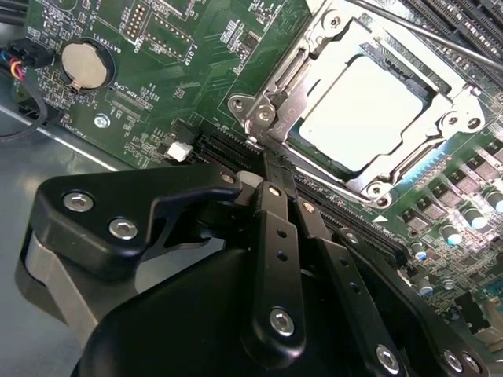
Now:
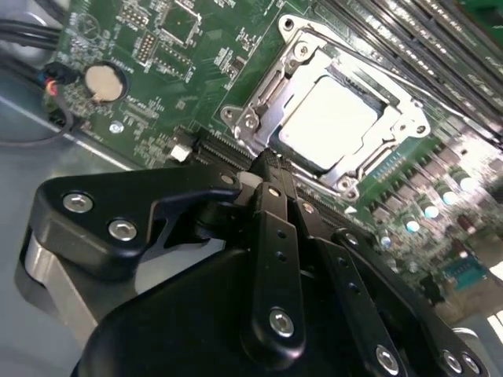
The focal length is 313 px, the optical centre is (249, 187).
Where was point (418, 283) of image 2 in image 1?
[453, 302]
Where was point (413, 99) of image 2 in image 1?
[467, 85]
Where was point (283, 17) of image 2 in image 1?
out of view
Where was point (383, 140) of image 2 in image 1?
[427, 137]
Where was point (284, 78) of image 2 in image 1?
[309, 58]
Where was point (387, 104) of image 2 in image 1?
[436, 92]
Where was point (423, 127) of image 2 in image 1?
[476, 120]
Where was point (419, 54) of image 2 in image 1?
[481, 27]
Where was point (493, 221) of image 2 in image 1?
out of view
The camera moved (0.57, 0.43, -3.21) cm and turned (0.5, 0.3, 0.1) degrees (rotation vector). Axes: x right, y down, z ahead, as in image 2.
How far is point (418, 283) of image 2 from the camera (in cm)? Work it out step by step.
Same point in image 1: (453, 302)
Lens distortion: small
With the camera's turn undone = (453, 302) rotated by (-0.5, -0.3, -0.1) degrees = (452, 304)
Disparity in x = 452 - 418 = 34 px
Pixels from centre = 452 - 249 = 203 px
Depth = (focal length * move right - pixels from centre * move ahead) / disparity = (313 * 0.57 - 203 * (-3.21)) / 34 = (178.41 - (-651.63)) / 34 = 830.04 / 34 = 24.4 cm
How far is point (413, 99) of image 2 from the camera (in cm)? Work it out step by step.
Same point in image 1: (467, 85)
Lens distortion: small
With the camera's turn undone = (467, 85) rotated by (-0.5, -0.3, -0.1) degrees = (464, 88)
Disparity in x = 464 - 413 = 51 px
Pixels from centre = 464 - 249 = 215 px
Depth = (focal length * move right - pixels from centre * move ahead) / disparity = (313 * 0.57 - 215 * (-3.21)) / 51 = (178.41 - (-690.15)) / 51 = 868.56 / 51 = 17.0 cm
